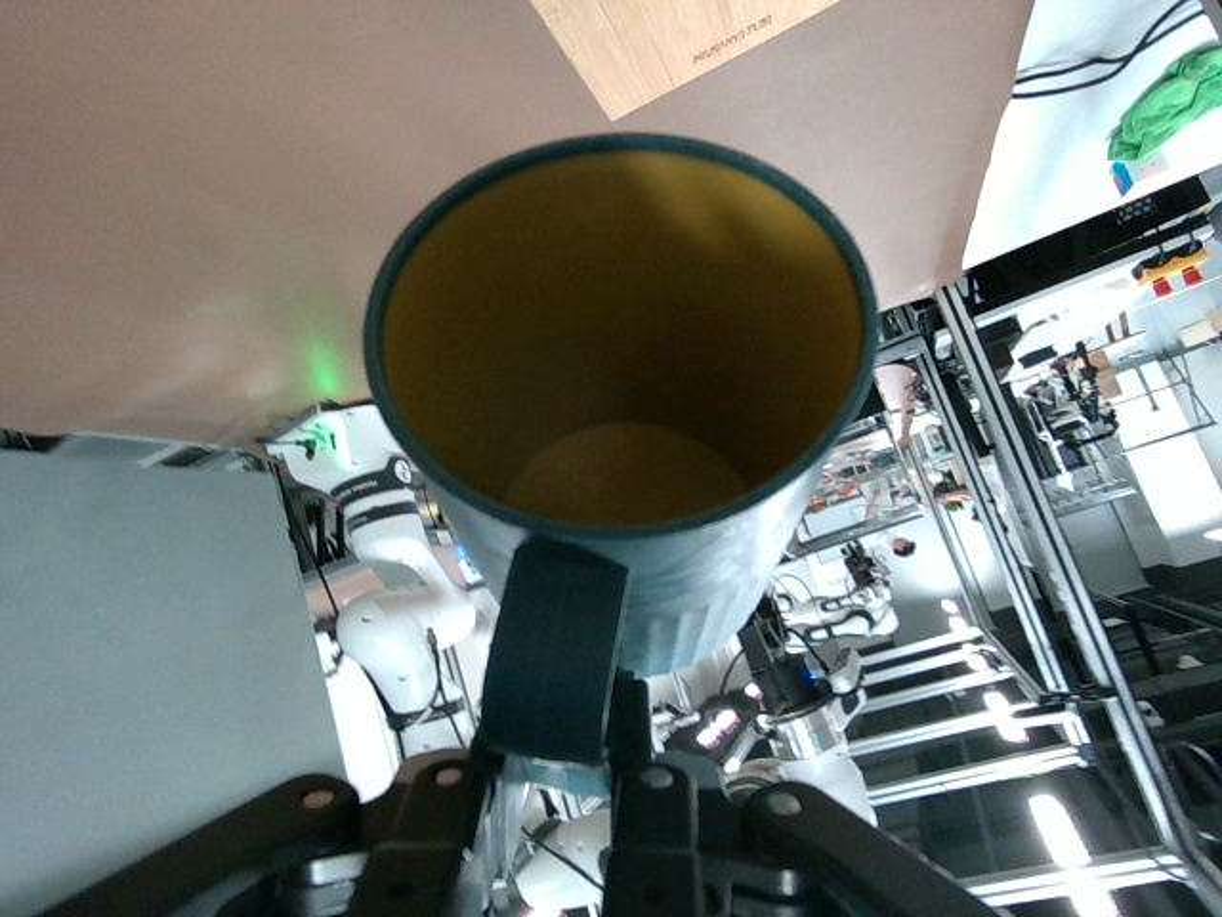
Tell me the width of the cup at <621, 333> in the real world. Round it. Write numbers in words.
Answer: eight centimetres
